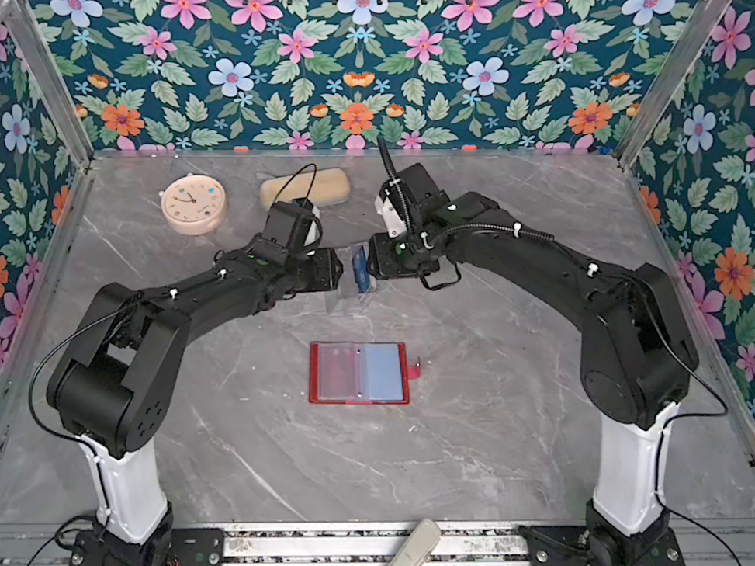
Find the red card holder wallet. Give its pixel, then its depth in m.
(341, 373), 0.916 m
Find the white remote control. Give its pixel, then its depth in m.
(411, 557), 0.721 m
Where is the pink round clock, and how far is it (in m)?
(193, 204), 1.114 m
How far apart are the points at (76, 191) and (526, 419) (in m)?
0.996
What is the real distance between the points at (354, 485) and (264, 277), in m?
0.362
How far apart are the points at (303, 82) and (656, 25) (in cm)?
65.9
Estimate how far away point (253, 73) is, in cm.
111.6
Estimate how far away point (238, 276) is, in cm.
66.6
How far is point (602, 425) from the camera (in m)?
0.595
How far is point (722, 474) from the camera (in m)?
0.829
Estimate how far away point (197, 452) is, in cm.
85.3
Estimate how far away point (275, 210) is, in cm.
76.8
